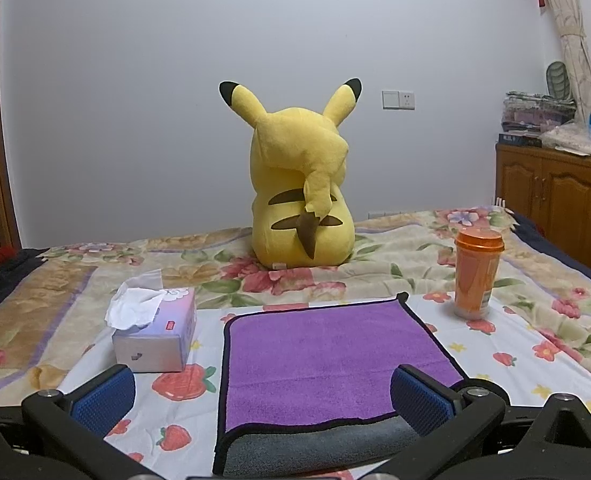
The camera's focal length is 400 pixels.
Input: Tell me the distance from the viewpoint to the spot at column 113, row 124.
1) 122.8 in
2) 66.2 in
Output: 2
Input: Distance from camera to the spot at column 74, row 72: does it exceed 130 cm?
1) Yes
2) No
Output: 1
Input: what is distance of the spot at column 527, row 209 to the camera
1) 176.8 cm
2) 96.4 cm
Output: 1
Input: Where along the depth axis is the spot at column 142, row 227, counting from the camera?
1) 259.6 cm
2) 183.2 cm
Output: 2
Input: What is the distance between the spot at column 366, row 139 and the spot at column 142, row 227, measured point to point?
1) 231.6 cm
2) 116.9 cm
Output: 2
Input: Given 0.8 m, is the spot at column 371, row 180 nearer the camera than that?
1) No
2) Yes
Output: 1
